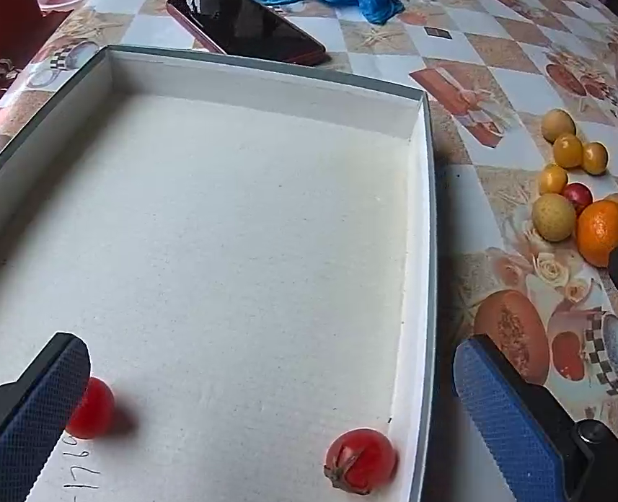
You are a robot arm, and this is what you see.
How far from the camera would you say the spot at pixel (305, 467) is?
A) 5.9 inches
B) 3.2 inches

A) 5.9 inches

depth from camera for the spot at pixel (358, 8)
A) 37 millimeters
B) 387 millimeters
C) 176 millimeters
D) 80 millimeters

B) 387 millimeters

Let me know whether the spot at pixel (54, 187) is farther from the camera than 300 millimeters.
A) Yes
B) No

B) No

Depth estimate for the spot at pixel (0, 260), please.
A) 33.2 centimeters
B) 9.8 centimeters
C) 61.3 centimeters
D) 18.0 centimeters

D) 18.0 centimeters

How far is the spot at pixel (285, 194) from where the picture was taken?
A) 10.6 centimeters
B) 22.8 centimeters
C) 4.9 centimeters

B) 22.8 centimeters

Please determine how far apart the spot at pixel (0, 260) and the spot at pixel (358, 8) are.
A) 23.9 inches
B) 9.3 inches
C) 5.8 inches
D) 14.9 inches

D) 14.9 inches

